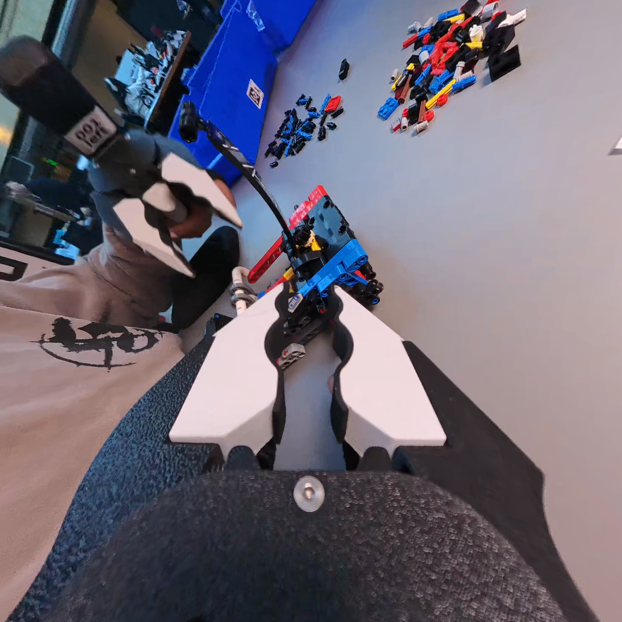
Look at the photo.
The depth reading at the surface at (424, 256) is 17.7 centimeters.
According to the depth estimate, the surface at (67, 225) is 305.8 centimeters from the camera.
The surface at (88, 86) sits 447.4 centimeters from the camera.
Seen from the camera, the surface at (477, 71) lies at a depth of 19.2 centimeters.
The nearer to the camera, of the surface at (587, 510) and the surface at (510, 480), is the surface at (510, 480).
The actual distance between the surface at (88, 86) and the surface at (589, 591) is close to 707.9 centimeters.
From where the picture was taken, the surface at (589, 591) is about 9.4 centimeters away.
